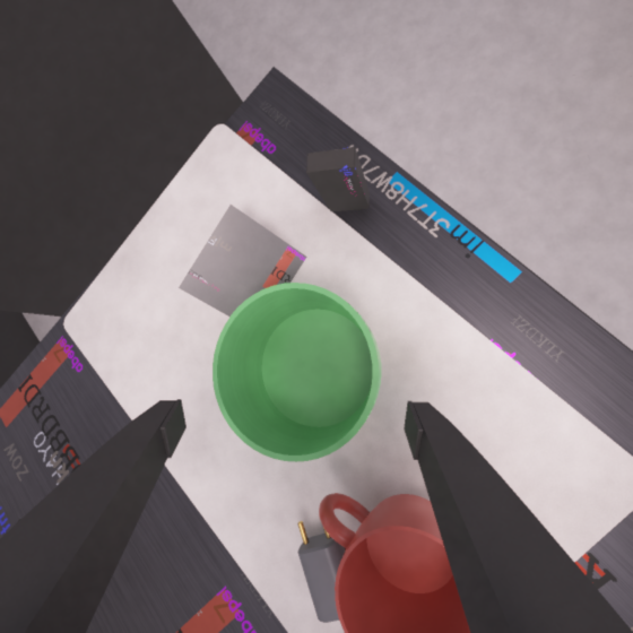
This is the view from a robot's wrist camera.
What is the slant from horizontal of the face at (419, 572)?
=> 0°
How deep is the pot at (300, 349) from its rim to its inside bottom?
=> 0.057 m
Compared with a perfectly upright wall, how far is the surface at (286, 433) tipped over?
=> 8°
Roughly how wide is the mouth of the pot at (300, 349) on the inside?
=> 0.106 m
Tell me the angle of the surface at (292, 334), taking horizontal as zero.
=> 0°
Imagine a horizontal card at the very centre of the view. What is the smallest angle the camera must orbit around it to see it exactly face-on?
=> 18°
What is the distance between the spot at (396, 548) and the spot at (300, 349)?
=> 0.160 m
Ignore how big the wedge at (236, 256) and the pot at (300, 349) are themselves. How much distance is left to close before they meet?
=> 0.012 m
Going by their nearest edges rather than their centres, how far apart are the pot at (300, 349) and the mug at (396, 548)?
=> 0.031 m
